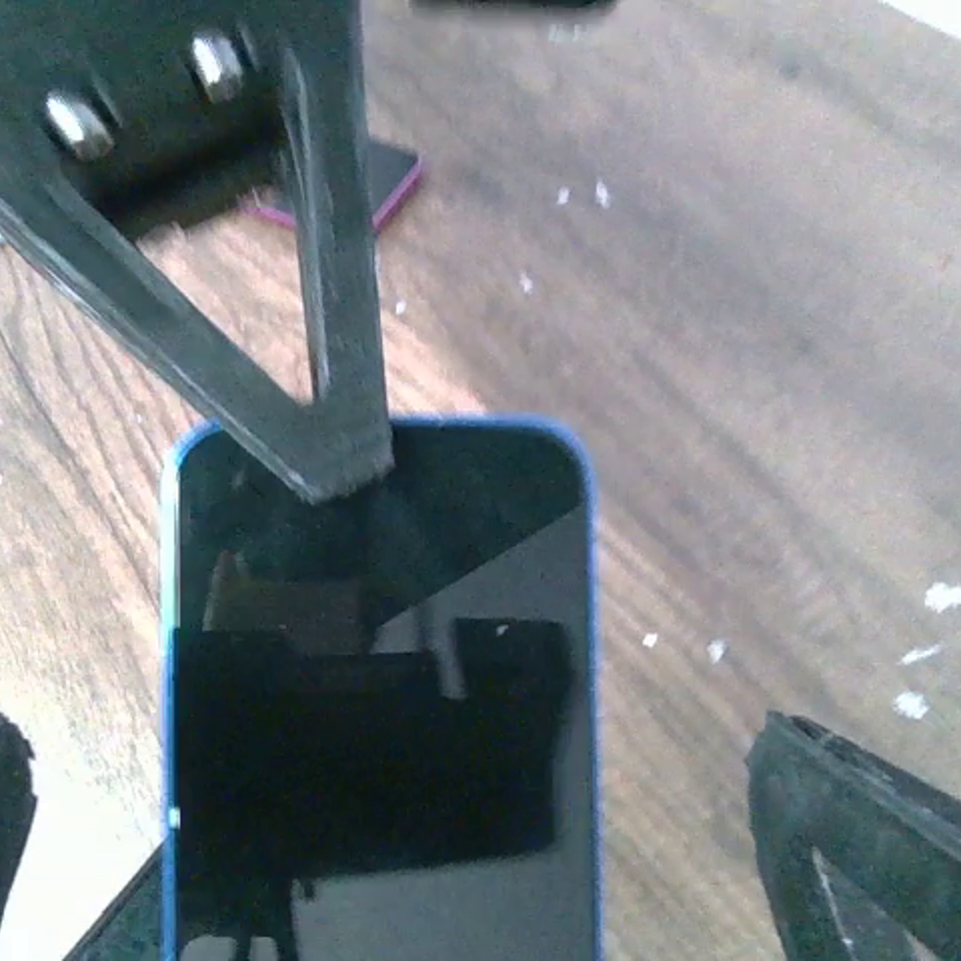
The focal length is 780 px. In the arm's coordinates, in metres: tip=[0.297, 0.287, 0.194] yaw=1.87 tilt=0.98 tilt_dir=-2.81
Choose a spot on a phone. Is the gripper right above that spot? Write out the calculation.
Phone: at (383, 729)
Spot straight below the gripper: (400, 804)
Gap right in the picture ≈ -0.002 m
Gap up in the picture ≈ 0.011 m
Picture right, in the arm's axes = (cos(yaw), sin(yaw)) = (cos(1.87), sin(1.87)) = (-0.295, 0.956)
Picture up, in the arm's axes = (-sin(yaw), cos(yaw)) = (-0.956, -0.295)
Move = gap right × picture right + gap up × picture up = -0.002 × (-0.295, 0.956) + 0.011 × (-0.956, -0.295) = (-0.010, -0.005) m
Goal = tip + move = (0.297, 0.287) + (-0.010, -0.005) = (0.287, 0.282) m
Distance to move = √((-0.010)² + (-0.005)²) = 0.011 m
Lined up (within 0.02 m)? 0.011 < 0.02, so yes
